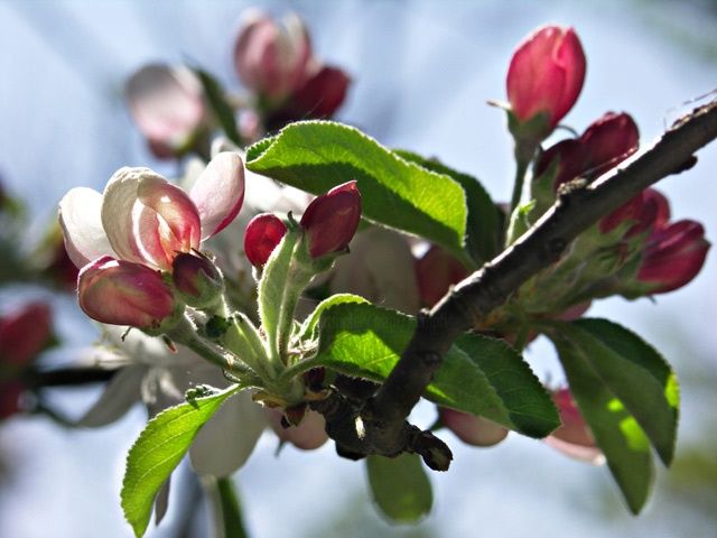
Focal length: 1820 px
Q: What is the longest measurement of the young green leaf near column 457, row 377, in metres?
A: 0.033 metres.
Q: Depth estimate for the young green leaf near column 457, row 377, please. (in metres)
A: 0.235 metres.
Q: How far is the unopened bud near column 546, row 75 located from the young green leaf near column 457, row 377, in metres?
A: 0.068 metres.
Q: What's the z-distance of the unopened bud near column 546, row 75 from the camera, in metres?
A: 0.284 metres.
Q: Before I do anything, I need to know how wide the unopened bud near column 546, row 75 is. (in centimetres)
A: 1.2 centimetres.
